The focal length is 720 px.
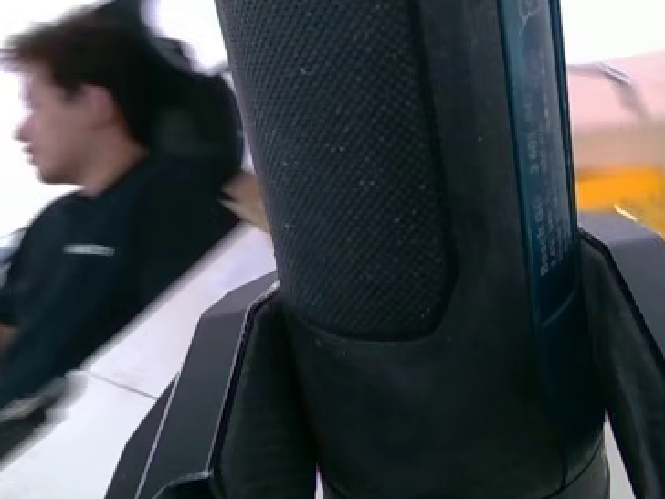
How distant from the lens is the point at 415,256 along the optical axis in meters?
0.07

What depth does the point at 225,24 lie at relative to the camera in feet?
0.24

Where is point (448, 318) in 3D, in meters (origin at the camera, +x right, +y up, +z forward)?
(0.012, -0.007, 0.072)

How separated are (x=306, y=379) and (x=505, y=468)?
2.5 cm

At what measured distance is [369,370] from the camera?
7.6 cm

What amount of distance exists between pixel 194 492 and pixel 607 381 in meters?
0.05

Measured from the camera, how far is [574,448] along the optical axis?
0.08 meters

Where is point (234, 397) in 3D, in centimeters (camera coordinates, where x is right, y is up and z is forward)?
(-0.9, -1.4, 7.0)

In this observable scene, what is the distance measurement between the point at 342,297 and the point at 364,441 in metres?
0.02

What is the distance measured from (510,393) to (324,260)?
2.4cm

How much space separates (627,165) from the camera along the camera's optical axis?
0.41 m

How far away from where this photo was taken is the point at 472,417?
0.08 metres

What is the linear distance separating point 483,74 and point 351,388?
3.6cm

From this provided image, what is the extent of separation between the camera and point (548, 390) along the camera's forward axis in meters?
0.08

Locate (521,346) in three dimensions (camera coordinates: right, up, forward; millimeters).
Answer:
(20, -10, 74)

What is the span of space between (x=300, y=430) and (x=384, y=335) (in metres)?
0.02

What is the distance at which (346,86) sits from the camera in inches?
2.53

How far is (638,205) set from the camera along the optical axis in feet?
1.37
